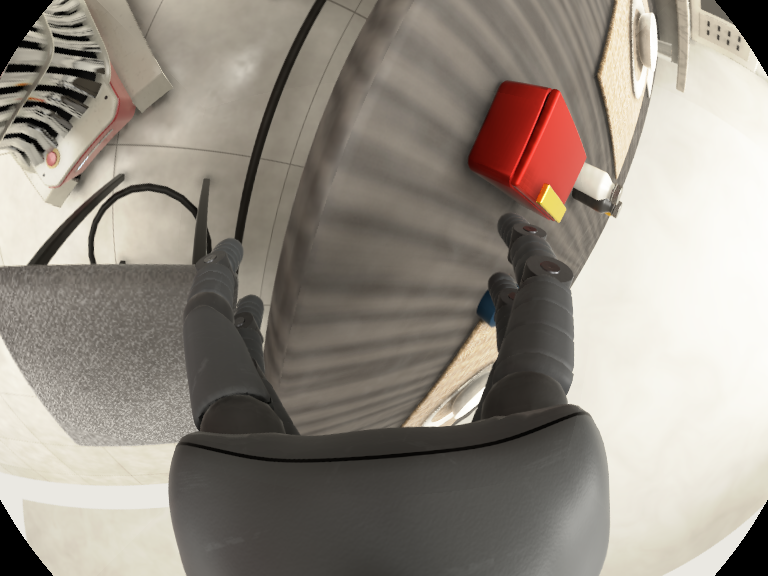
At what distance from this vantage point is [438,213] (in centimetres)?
20.7

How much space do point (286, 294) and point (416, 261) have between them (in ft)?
0.367

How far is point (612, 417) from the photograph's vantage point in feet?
3.108

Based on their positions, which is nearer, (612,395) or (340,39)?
(340,39)

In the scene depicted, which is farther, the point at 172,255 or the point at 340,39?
the point at 172,255

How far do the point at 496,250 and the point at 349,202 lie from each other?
214mm

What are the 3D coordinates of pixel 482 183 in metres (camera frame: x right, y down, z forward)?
(0.089, -0.094, 0.214)

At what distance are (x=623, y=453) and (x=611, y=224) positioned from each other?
1.298 metres

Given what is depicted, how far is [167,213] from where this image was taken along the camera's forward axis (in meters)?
0.625

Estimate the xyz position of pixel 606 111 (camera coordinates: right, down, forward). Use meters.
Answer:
(0.383, -0.304, 0.265)

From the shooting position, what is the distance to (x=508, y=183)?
0.163 metres

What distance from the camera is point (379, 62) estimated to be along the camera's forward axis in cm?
11.0

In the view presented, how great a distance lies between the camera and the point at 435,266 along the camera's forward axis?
0.811ft

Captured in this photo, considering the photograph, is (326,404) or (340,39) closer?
(326,404)

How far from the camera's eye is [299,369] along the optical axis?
225mm

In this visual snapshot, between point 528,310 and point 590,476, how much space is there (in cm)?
4.4

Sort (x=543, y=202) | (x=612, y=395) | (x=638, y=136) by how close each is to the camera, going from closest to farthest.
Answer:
1. (x=543, y=202)
2. (x=638, y=136)
3. (x=612, y=395)

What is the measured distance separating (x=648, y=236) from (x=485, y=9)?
58.09 inches

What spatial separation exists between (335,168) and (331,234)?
42 mm

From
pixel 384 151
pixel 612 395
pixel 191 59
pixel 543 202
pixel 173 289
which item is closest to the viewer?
pixel 384 151

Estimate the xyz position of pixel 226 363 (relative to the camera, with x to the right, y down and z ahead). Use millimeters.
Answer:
(-36, 17, 51)

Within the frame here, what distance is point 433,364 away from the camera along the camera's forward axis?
1.320 feet

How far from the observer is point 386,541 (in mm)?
19
